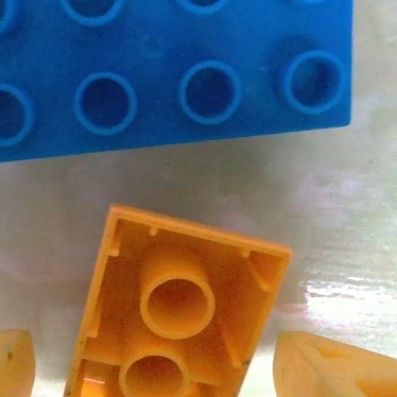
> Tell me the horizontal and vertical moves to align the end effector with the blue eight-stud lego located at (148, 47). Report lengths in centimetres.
Left 0.1 cm, up 6.1 cm
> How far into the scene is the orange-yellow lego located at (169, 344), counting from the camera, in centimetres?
7.8 cm
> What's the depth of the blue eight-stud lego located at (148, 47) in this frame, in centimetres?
6.4 cm
